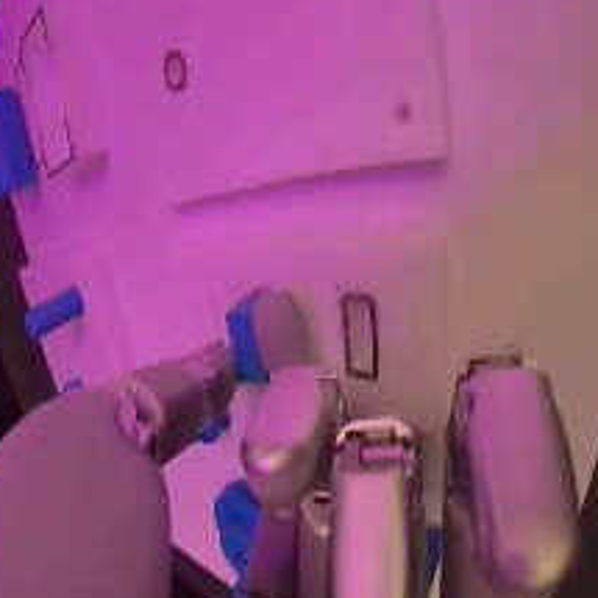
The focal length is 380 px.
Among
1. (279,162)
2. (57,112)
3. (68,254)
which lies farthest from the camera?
(68,254)

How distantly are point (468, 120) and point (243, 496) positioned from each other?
0.166 m

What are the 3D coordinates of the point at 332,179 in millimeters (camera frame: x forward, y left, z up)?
(118, -11, 30)

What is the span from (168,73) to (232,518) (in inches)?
6.82

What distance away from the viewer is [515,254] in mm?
95

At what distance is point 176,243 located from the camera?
0.528 feet

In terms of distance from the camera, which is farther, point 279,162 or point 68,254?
point 68,254

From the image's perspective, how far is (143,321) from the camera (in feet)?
0.632

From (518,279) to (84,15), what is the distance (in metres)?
0.197

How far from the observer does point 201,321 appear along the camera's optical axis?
0.165 metres

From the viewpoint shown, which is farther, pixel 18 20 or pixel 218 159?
pixel 18 20

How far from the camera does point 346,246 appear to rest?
117mm

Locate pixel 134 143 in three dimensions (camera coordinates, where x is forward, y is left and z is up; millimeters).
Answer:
(156, 71, 59)

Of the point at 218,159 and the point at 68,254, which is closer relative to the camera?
the point at 218,159

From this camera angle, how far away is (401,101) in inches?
3.75

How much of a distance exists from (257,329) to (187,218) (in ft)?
0.186

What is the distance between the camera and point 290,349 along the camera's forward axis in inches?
5.15

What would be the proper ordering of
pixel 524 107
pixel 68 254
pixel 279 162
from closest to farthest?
pixel 524 107
pixel 279 162
pixel 68 254

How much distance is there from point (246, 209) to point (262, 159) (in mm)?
20

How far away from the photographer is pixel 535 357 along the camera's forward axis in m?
0.100

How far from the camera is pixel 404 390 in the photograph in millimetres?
118

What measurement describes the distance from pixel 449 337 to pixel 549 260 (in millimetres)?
35

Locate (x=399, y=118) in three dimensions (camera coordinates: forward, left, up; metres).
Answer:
(0.097, -0.027, 0.039)
